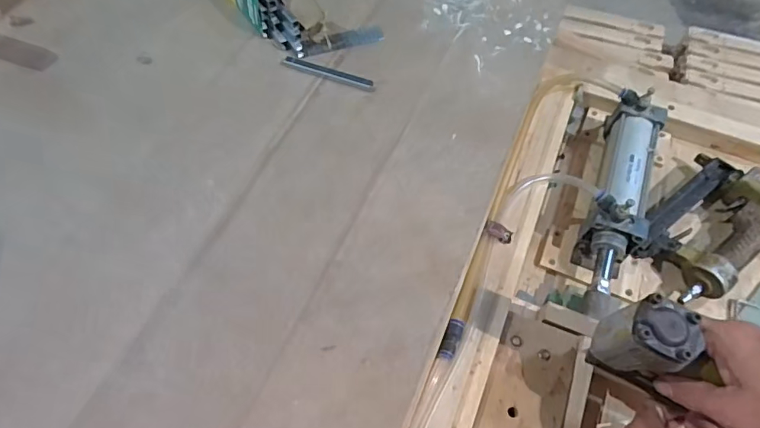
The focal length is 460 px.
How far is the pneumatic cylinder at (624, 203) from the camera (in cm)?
59.4
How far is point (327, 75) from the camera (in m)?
0.548
